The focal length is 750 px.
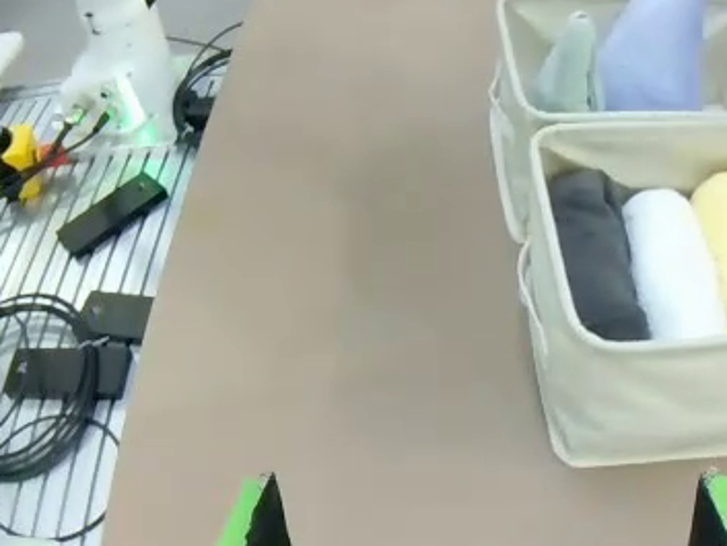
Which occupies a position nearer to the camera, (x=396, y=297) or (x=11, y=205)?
(x=396, y=297)

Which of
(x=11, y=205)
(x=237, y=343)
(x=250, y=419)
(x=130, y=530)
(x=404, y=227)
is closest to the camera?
(x=130, y=530)

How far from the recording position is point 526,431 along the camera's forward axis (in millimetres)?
533

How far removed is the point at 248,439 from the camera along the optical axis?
1.825ft

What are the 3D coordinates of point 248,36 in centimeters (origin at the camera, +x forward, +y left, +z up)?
(96.1, 16.0, 31.4)

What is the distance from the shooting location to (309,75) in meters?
0.878

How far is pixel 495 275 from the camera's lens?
63.6 cm

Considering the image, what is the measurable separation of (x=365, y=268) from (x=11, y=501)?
0.444 metres

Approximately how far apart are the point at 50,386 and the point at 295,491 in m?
0.391

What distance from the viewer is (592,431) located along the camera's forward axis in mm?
473

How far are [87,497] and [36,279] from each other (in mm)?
332

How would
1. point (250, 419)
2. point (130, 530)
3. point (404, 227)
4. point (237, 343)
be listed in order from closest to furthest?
point (130, 530) → point (250, 419) → point (237, 343) → point (404, 227)

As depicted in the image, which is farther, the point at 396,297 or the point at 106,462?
the point at 106,462

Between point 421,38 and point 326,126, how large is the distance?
0.685 feet

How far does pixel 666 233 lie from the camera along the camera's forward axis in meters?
0.549

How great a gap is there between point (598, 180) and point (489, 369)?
17.3 centimetres

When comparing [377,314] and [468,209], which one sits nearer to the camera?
[377,314]

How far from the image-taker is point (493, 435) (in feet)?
1.750

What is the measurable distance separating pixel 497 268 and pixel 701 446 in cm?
23.7

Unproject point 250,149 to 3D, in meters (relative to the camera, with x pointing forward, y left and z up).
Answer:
(0.793, 0.123, 0.132)

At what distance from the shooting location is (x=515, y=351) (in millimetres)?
581

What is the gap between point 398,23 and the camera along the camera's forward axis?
0.943 m

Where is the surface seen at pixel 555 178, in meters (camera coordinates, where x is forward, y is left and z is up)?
(0.574, -0.150, 0.076)
